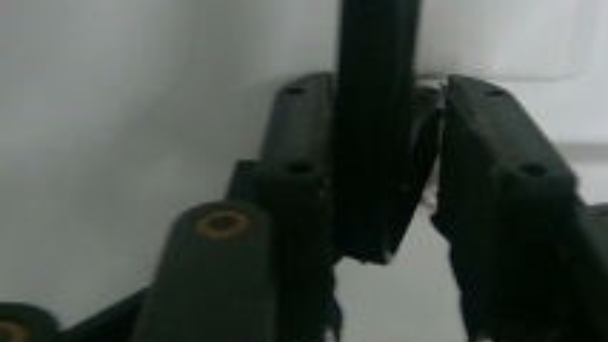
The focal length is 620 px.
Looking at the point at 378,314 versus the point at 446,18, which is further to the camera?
the point at 378,314

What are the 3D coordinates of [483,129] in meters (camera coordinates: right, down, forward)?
(0.024, -0.005, 0.080)

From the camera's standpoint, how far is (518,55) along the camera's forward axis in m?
0.109

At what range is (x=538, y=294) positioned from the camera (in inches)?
3.00

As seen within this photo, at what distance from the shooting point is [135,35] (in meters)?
0.103

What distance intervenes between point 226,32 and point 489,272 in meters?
0.057

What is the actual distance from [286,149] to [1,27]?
56 mm

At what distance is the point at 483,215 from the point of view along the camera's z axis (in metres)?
0.076

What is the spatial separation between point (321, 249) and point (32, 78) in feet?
0.201

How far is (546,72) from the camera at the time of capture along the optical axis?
0.111m

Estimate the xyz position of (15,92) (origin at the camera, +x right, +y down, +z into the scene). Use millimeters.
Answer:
(-49, -13, 106)

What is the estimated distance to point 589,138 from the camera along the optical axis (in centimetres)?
11.7

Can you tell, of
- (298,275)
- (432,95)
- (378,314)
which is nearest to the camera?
(298,275)

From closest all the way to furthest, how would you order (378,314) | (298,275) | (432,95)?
(298,275), (432,95), (378,314)

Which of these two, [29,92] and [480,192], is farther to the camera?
[29,92]

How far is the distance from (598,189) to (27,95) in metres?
0.106

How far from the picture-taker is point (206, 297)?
0.063 meters

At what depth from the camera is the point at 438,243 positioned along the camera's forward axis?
0.406 feet

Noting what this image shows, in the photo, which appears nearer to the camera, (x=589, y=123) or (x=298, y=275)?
(x=298, y=275)

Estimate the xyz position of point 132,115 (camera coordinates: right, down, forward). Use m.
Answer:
(-0.030, -0.010, 0.109)

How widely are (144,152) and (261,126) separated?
2.1cm

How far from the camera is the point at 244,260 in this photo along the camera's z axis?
0.223 ft
